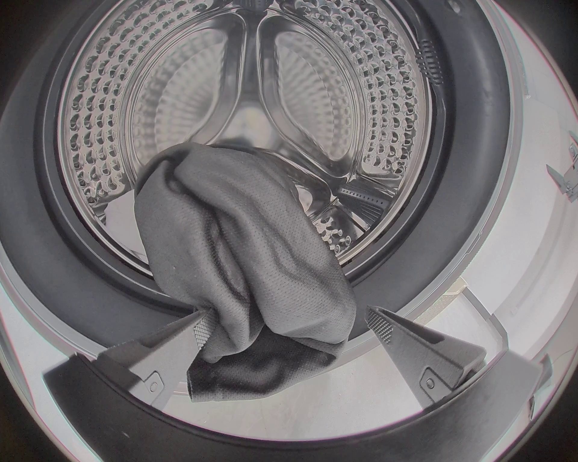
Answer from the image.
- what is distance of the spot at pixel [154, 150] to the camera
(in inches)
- Its depth is about 8.4 in.
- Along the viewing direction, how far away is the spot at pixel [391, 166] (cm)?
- About 25.5 cm from the camera.
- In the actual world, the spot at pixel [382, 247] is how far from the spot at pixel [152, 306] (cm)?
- ~21.3 cm
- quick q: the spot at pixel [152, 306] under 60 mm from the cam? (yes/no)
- No
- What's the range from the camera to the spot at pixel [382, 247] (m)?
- I'd estimate 0.142 m.
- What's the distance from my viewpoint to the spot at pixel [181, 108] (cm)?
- Roughly 18.8 cm from the viewpoint.
